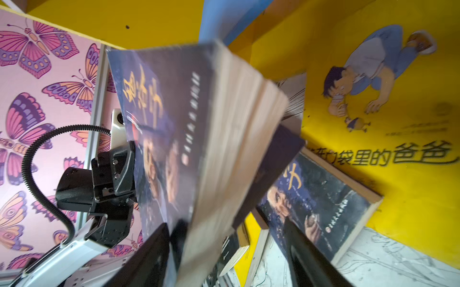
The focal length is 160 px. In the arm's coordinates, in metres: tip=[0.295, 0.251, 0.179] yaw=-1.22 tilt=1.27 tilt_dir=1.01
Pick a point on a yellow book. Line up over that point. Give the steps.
Yellow book: at (246, 266)
Where the gripper would land: (351, 223)
Offset right in the image ~ -0.208 m
Offset up in the image ~ -0.078 m
Image right, in the arm's axes = (cos(yaw), sin(yaw)) = (cos(-1.22), sin(-1.22)) = (0.344, -0.939)
Image up, in the arm's axes = (-sin(yaw), cos(yaw)) = (0.939, 0.344)
Move = offset right * image right + offset up * image up = -0.208 * (0.344, -0.939) + (-0.078) * (0.939, 0.344) = (-0.145, 0.168) m
New position = tip + move = (0.295, 0.251) + (-0.145, 0.168) = (0.150, 0.419) m
Distance to move = sqrt((-0.145)**2 + 0.168**2) = 0.222 m
Lined up before moving (within 0.02 m)? 0.222 >= 0.02, so no
